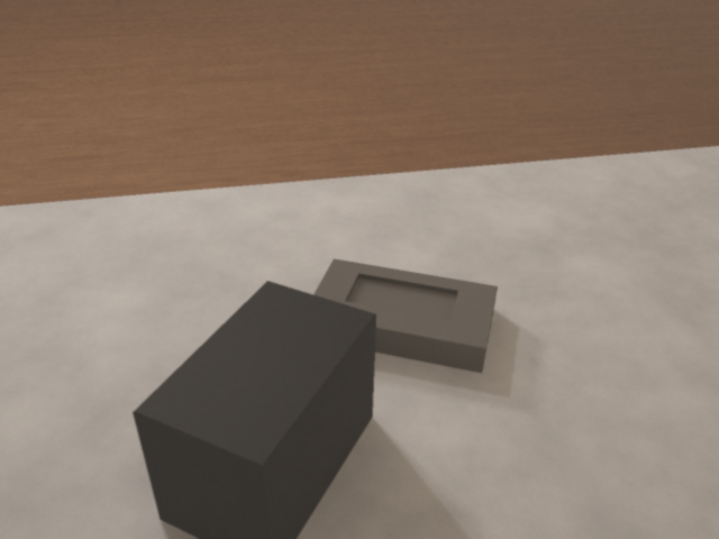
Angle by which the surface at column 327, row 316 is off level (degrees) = 0 degrees
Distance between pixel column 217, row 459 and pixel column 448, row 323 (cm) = 18.4 centimetres
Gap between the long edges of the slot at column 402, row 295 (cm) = 3.2 centimetres
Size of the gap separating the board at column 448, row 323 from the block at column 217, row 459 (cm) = 4.1 centimetres
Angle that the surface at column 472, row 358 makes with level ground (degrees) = 90 degrees
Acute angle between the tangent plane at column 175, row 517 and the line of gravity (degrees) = 0 degrees
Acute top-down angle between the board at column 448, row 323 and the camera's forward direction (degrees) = 75 degrees
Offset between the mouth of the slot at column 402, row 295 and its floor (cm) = 0.4 centimetres
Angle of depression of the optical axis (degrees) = 35 degrees
